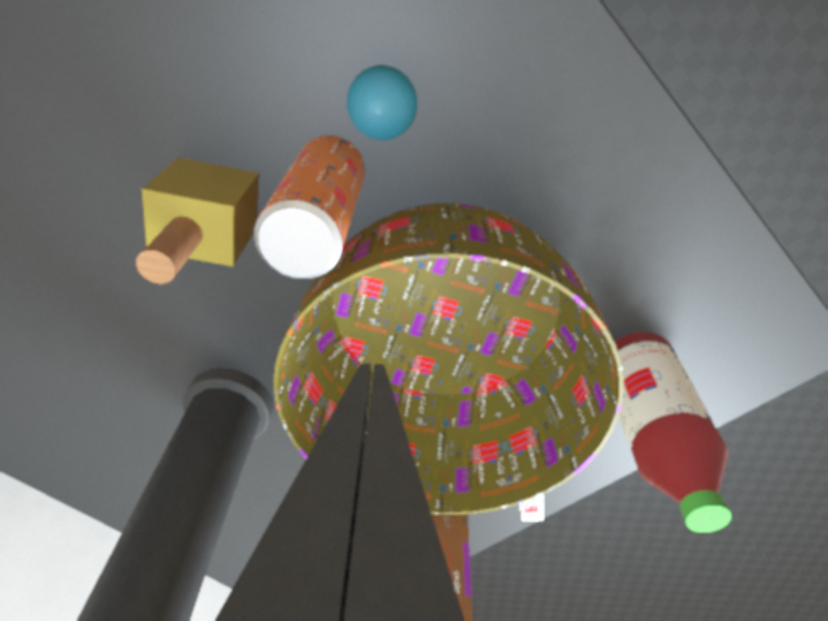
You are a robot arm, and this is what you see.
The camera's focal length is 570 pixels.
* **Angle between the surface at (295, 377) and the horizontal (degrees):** 86
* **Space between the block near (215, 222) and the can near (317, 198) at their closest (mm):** 34
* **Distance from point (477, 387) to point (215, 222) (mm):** 299
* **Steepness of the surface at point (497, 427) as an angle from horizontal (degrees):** 78
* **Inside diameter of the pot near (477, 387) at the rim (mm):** 248
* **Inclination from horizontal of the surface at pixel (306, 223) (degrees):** 1
